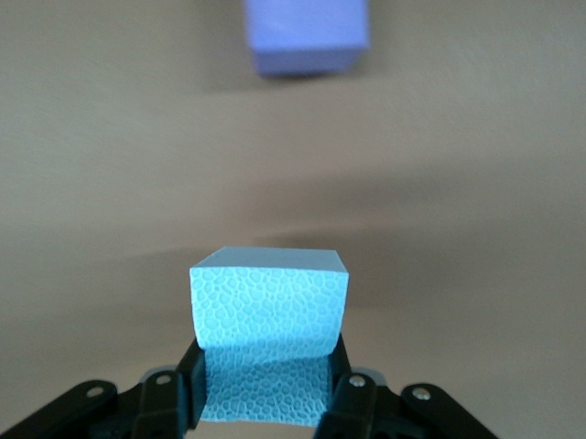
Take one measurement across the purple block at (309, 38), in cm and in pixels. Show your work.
Real size: about 6.3 cm
Edge pixels: (246, 38), (369, 38)
Size in the image = 369 - 246 = 123 px
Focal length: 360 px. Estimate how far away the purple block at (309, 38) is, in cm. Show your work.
Distance from the camera = focal length * real size / size in the image = 360 * 6.3 / 123 = 18.4 cm
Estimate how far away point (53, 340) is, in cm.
25.7
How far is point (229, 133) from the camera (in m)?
0.24
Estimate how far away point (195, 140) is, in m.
0.24
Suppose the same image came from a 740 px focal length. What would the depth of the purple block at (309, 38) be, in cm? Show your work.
Distance from the camera = focal length * real size / size in the image = 740 * 6.3 / 123 = 37.9 cm
